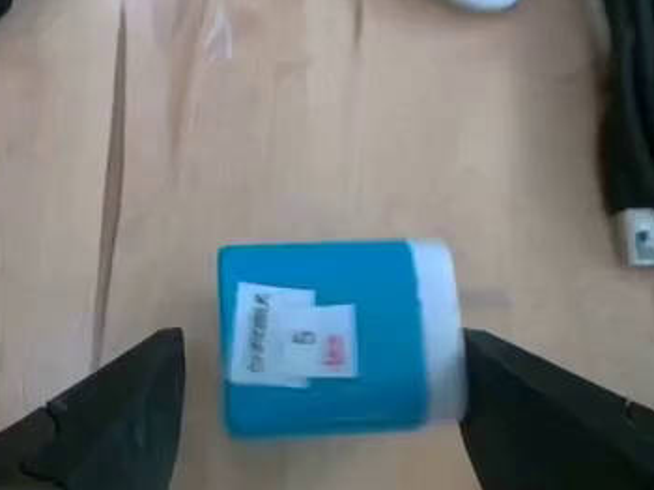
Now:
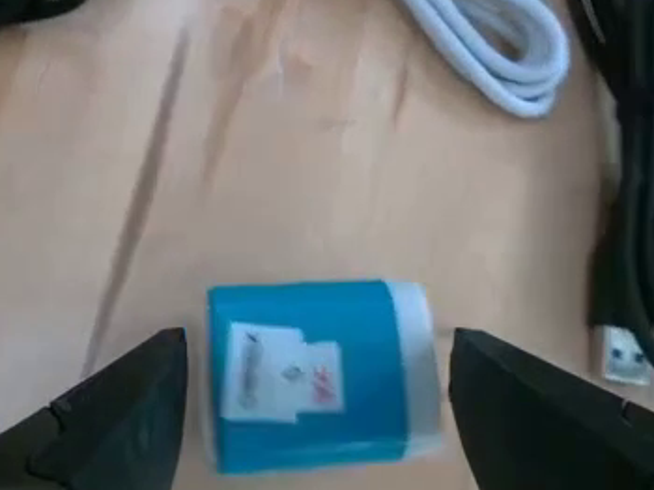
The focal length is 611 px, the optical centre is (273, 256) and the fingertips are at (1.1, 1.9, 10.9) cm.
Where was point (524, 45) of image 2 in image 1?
out of view
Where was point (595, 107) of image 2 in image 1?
out of view
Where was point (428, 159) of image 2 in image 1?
[401, 79]
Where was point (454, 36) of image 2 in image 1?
out of view
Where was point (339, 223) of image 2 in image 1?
[319, 166]
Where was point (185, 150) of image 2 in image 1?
[147, 129]
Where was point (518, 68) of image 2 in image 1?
out of view
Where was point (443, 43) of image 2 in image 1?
out of view
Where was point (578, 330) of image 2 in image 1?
[597, 220]
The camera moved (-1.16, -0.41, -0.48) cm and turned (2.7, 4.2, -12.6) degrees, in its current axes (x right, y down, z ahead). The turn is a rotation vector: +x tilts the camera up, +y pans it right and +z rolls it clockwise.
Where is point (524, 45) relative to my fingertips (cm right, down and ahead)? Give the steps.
In image 1: out of view, so can't triangulate
Depth ≈ 15.2 cm
Right of the camera = (x - centre x) · depth / focal length = (524 - 273) · 15.2 / 611 = 6.2 cm
Down from the camera = (y - centre y) · depth / focal length = (45 - 256) · 15.2 / 611 = -5.2 cm
From the fingertips = (right, down, depth) - fingertips = (6.2, -5.2, 15.2) - (1.1, 1.9, 10.9) = (5.1, -7.1, 4.3) cm
Between the fingers? no
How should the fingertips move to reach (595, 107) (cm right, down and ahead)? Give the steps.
In image 1: out of view, so can't triangulate
Depth ≈ 16.6 cm
Right of the camera = (x - centre x) · depth / focal length = (595 - 273) · 16.6 / 611 = 8.7 cm
Down from the camera = (y - centre y) · depth / focal length = (107 - 256) · 16.6 / 611 = -4.0 cm
From the fingertips = (right, down, depth) - fingertips = (8.7, -4.0, 16.6) - (1.1, 1.9, 10.9) = (7.6, -5.9, 5.7) cm
Between the fingers? no
